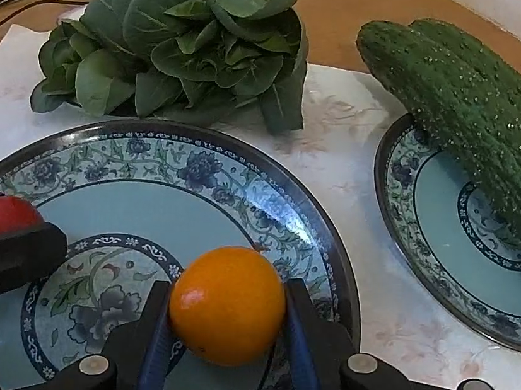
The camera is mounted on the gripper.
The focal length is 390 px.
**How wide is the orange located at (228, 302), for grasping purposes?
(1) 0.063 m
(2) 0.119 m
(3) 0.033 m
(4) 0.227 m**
3

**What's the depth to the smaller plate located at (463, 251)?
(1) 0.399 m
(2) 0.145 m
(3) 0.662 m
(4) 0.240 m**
2

